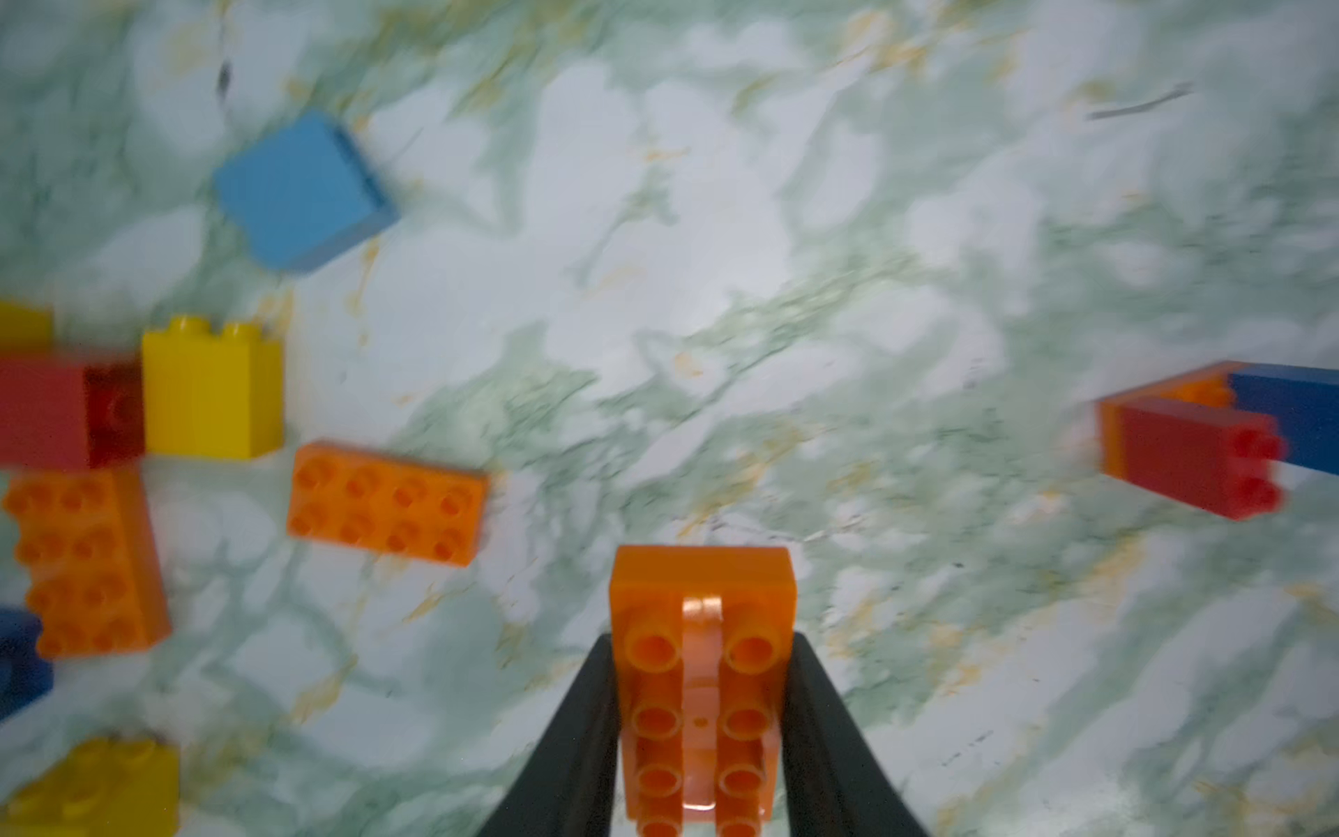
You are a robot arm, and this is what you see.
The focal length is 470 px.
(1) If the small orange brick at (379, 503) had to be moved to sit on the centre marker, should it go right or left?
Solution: right
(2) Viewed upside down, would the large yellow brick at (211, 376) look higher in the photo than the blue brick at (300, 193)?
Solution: yes
